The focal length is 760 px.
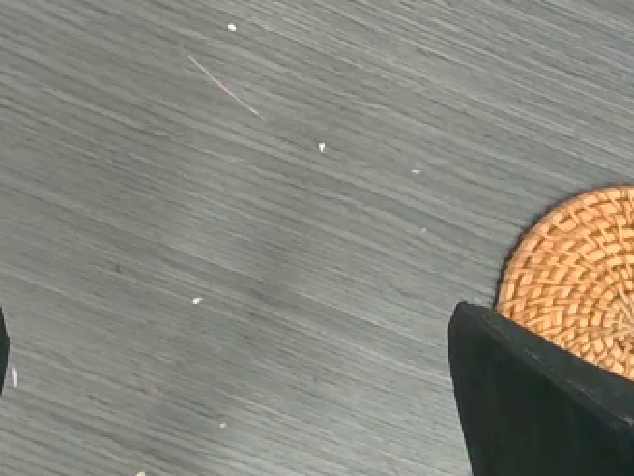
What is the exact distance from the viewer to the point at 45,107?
262 millimetres

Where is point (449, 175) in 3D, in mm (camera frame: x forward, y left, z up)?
(290, -49, 24)

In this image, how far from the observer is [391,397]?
28.0cm

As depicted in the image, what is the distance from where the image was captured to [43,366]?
25.7 centimetres

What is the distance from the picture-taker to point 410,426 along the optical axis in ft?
0.921

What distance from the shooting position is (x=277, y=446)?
27.1cm

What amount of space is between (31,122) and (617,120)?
8.73 inches

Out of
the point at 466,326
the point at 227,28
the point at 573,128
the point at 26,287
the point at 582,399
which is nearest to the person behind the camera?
the point at 582,399

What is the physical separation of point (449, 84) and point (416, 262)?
6.9 cm

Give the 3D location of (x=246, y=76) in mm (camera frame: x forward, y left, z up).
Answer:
(277, 26, 60)

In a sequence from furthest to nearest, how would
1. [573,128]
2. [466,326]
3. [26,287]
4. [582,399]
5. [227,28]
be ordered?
[573,128] > [227,28] > [26,287] > [466,326] > [582,399]

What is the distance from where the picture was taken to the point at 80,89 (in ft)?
0.870

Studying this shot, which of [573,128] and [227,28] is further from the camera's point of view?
[573,128]

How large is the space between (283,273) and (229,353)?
0.113 ft

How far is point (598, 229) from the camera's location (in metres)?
0.294

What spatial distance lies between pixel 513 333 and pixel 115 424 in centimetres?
17.5

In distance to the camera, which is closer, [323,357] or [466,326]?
[466,326]

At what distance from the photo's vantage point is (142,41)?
27.1 centimetres

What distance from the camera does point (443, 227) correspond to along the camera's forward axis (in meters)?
0.288

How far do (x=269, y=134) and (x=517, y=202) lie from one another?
0.319ft

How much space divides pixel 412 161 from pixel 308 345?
0.078 m

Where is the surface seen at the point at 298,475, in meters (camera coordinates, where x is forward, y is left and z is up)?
(0.272, 0.007, -0.085)

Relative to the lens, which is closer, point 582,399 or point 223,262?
point 582,399
